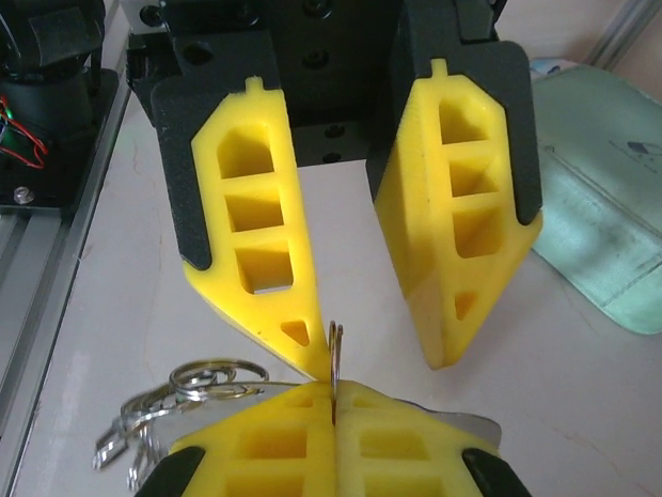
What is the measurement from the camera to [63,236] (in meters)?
0.31

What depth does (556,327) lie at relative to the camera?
1.171 feet

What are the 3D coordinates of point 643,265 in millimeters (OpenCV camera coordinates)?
(250, 14, 334)

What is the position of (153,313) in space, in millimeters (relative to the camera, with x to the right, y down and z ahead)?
(-124, 45, 290)

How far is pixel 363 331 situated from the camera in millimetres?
316

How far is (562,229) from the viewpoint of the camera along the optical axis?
37.5cm

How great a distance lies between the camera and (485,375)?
31.4cm

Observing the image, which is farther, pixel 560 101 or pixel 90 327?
pixel 560 101

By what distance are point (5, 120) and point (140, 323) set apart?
0.21 meters

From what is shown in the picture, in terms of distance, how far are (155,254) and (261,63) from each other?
0.861 feet

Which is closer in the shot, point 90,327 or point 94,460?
point 94,460

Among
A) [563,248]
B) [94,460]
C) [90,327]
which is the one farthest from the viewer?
[563,248]

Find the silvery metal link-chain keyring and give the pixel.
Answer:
(207, 379)

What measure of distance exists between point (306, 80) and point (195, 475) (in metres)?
0.09

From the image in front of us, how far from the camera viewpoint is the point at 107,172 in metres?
0.36

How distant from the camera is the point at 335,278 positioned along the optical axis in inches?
13.46

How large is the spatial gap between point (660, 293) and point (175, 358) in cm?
37.3

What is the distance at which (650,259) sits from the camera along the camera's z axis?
1.078 ft
